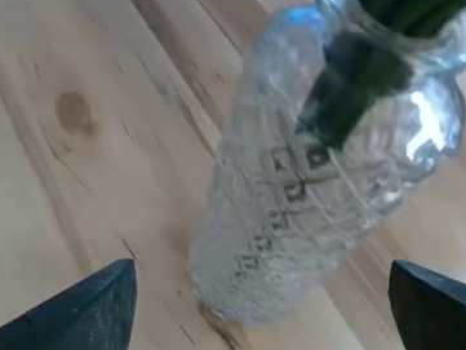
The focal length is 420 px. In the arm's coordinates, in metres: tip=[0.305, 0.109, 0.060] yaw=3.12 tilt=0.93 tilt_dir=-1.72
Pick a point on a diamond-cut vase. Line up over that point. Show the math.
Diamond-cut vase: at (327, 164)
Spot straight below the gripper: (218, 344)
Error right in the image: about 0.008 m
Error up in the image: about 0.015 m
Image right, in the arm's axes = (cos(yaw), sin(yaw)) = (cos(3.12), sin(3.12)) = (-1.000, 0.022)
Image up, in the arm's axes = (-sin(yaw), cos(yaw)) = (-0.022, -1.000)
Move = error right * image right + error up * image up = 0.008 * (-1.000, 0.022) + 0.015 * (-0.022, -1.000) = (-0.008, -0.015) m
New position = tip + move = (0.305, 0.109) + (-0.008, -0.015) = (0.297, 0.094) m
Length of the move = sqrt((-0.008)^2 + (-0.015)^2) = 0.017 m
Lined up already (within 0.02 m)? 0.017 < 0.02, so yes
